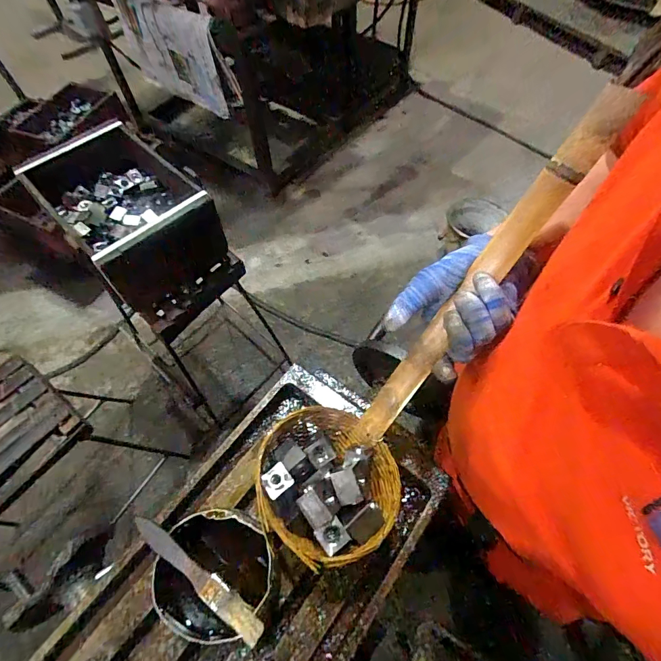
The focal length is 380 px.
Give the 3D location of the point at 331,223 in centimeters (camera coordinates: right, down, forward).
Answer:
(0.2, -55.8, 196.7)

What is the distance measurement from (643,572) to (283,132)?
2.325m

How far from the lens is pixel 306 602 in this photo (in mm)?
392

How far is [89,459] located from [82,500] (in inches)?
5.07

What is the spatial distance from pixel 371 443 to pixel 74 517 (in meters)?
1.292

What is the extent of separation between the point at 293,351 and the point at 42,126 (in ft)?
4.440

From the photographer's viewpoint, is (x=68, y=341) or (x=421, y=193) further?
(x=421, y=193)

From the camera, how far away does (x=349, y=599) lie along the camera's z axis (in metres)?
0.399

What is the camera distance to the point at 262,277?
5.429 feet

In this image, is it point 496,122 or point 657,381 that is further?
point 496,122

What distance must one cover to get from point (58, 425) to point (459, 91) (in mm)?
2568

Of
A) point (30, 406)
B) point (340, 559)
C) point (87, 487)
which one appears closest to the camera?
point (340, 559)

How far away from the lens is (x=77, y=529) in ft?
4.031

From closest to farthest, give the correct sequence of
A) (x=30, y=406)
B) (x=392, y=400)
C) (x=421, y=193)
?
(x=392, y=400) → (x=30, y=406) → (x=421, y=193)

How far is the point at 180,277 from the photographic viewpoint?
31.45 inches

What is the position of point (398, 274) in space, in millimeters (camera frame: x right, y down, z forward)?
(296, -246, 1657)

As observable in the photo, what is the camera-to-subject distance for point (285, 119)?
216.4 cm

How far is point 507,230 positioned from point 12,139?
1.914 m

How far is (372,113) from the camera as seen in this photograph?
2292mm

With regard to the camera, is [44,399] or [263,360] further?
[263,360]

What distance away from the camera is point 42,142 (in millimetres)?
1505

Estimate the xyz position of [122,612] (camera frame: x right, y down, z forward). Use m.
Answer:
(-0.210, 0.283, 0.387)

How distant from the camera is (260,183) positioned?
6.424 ft
